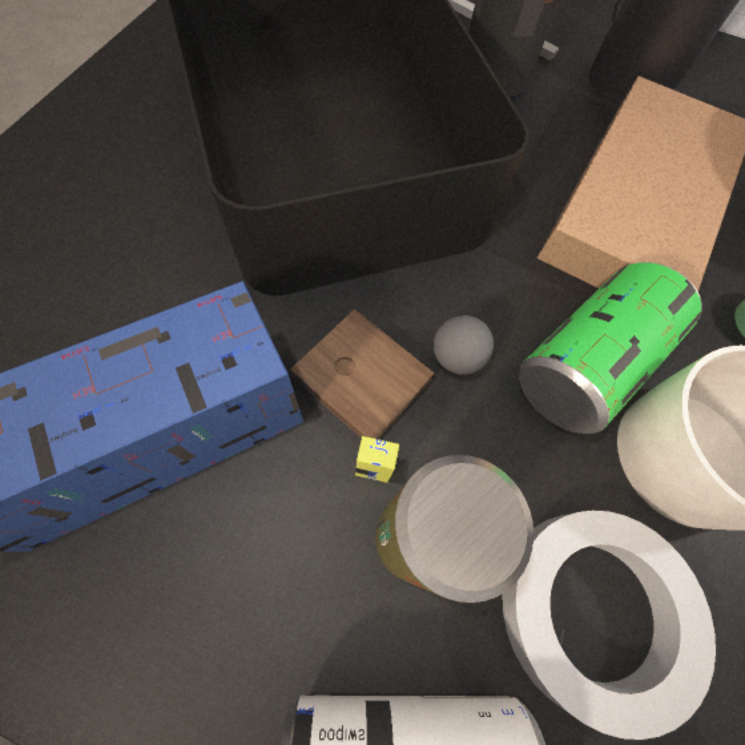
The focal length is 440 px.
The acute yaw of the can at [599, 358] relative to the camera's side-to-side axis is 43 deg.
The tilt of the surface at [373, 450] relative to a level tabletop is 0 deg.
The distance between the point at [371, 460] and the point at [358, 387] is 7 cm.
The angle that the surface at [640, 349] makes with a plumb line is 67 deg.
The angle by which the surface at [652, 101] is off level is 0 deg.
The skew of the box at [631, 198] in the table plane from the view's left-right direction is 59 deg.
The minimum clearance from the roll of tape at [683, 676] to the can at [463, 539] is 3 cm.
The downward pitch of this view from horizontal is 67 deg.
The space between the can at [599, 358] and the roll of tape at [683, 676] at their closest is 5 cm.
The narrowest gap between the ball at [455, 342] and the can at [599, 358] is 2 cm.
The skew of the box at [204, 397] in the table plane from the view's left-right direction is 28 deg.
